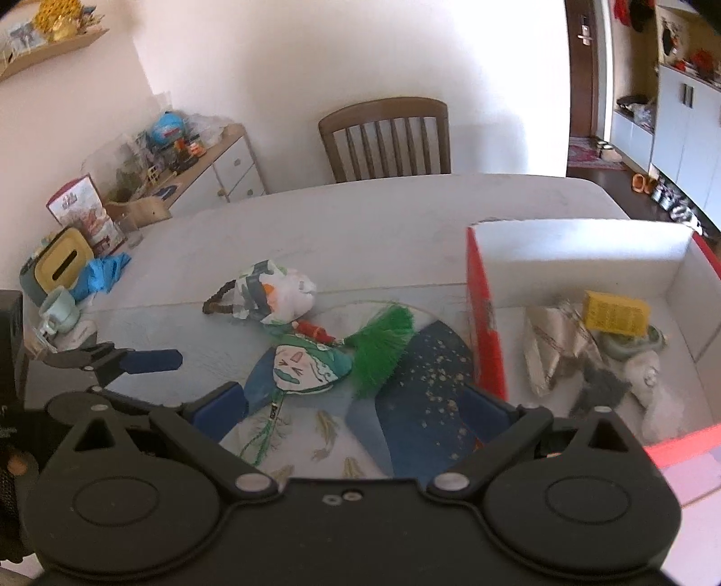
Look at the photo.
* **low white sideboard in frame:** YES
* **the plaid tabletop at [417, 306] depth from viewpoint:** plaid tabletop not found
